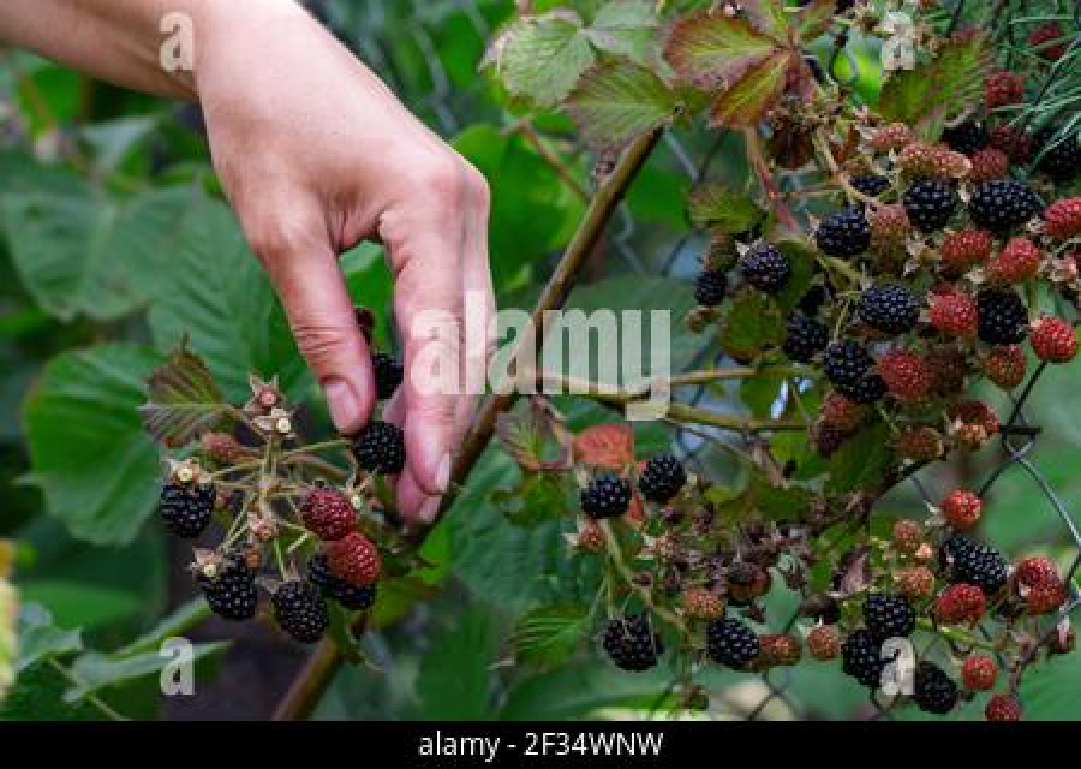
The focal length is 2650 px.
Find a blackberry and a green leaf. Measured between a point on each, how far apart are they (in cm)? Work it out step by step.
Blackberry: pixel (1002, 205), depth ≈ 74.8 cm
Green leaf: pixel (94, 443), depth ≈ 107.8 cm
Gap across the image ≈ 32.1 cm
Depth gap = 107.8 - 74.8 = 33.0 cm
Total distance = sqrt(gap across the image^2 + depth gap^2) = sqrt(32.1^2 + 33.0^2) = 46.0 cm
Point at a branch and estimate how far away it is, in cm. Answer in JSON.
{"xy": [496, 404], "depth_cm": 89.0}
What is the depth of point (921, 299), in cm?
75.4
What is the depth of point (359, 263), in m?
0.930
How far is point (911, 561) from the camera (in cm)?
75.8
